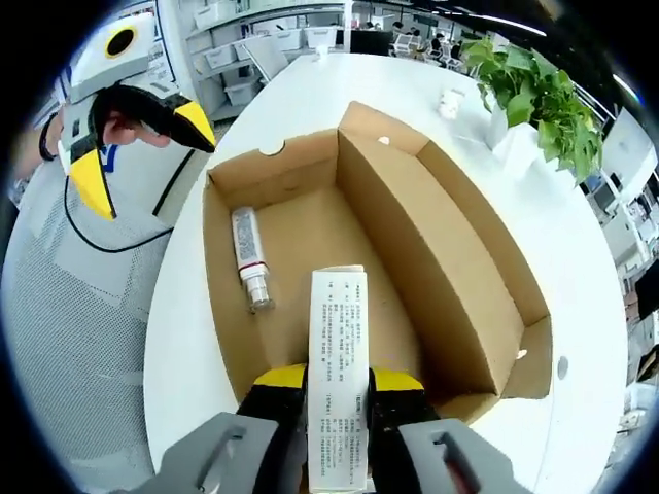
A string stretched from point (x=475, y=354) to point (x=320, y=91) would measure 0.661 m.
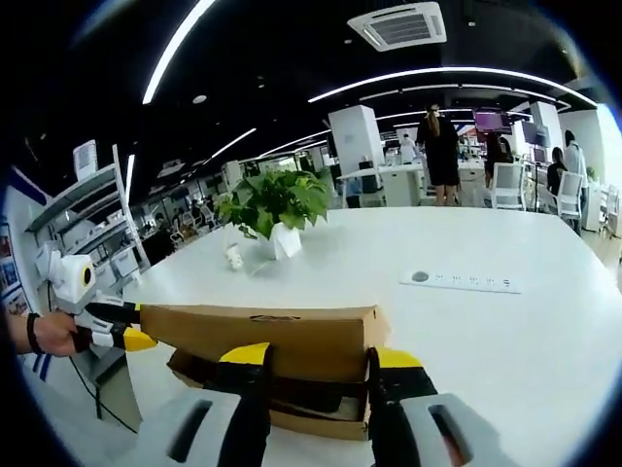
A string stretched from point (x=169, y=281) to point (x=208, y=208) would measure 4.963 m.
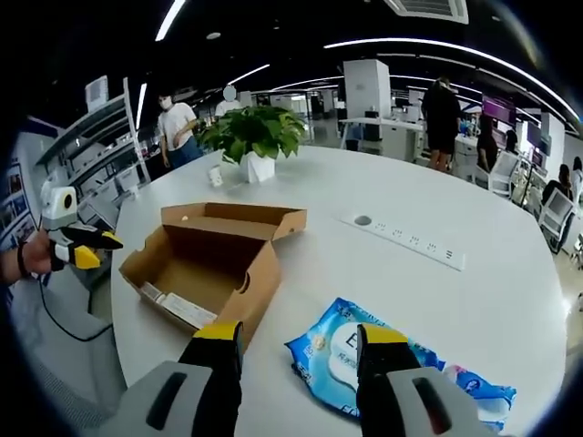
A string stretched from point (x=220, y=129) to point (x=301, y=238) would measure 0.416 m.
